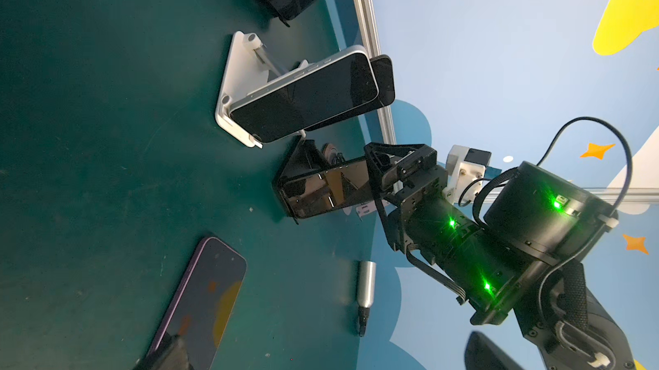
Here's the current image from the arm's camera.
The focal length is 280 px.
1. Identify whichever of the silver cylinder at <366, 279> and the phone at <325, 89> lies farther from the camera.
The silver cylinder.
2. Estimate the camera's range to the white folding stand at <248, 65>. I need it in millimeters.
About 311 millimeters.
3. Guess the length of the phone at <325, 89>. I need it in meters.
0.145 meters, roughly.
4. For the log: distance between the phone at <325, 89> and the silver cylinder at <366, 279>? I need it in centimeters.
Estimated: 60.1 centimeters.
